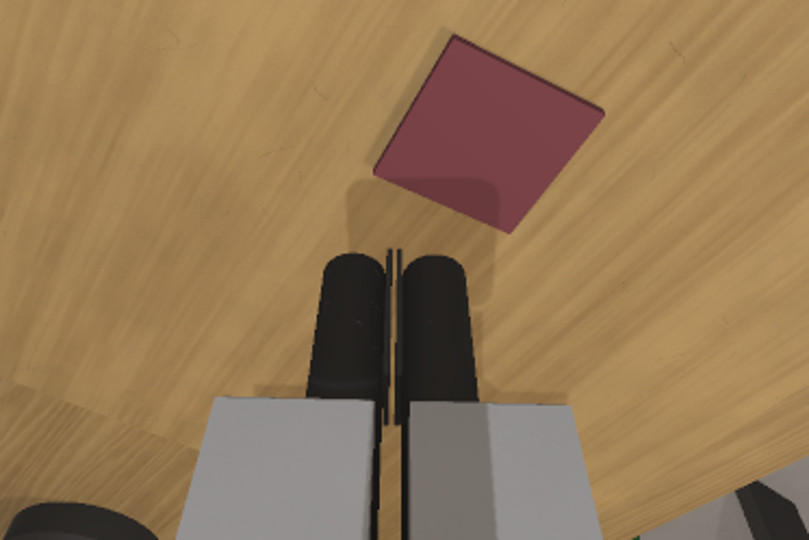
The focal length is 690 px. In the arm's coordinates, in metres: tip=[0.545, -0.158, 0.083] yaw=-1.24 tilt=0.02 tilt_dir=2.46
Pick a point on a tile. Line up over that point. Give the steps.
Tile: at (486, 135)
Spot straight below the gripper: (404, 62)
Gap right in the image ≈ 0.027 m
Gap up in the image ≈ -0.023 m
Image right, in the arm's axes = (cos(yaw), sin(yaw)) = (cos(-1.24), sin(-1.24)) = (0.325, -0.946)
Image up, in the arm's axes = (-sin(yaw), cos(yaw)) = (0.946, 0.325)
Move = gap right * image right + gap up * image up = 0.027 * (0.325, -0.946) + (-0.023) * (0.946, 0.325) = (-0.013, -0.033) m
Goal = tip + move = (0.545, -0.158) + (-0.013, -0.033) = (0.532, -0.191) m
Distance to move = sqrt((-0.013)^2 + (-0.033)^2) = 0.035 m
Lined up already (within 0.02 m)? 0.035 >= 0.02, so no
